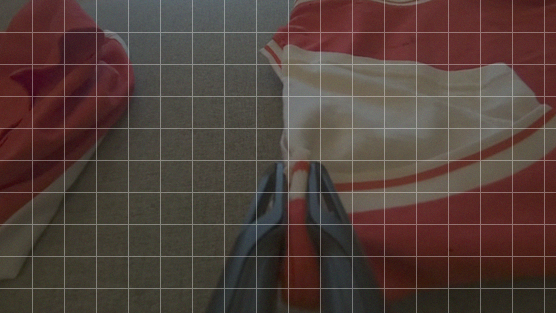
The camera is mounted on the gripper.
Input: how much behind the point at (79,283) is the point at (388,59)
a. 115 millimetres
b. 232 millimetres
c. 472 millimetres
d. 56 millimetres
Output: d
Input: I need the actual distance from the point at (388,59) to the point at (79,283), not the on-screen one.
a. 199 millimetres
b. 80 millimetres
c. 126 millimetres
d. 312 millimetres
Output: a
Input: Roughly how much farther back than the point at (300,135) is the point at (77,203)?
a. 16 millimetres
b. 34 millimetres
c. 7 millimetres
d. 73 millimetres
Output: b
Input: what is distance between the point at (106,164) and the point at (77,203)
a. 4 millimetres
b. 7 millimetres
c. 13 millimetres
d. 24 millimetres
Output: d
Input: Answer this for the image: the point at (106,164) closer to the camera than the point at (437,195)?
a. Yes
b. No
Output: b
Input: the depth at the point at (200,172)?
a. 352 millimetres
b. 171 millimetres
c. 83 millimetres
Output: b
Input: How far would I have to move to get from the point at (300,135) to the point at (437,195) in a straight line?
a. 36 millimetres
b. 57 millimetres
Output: b
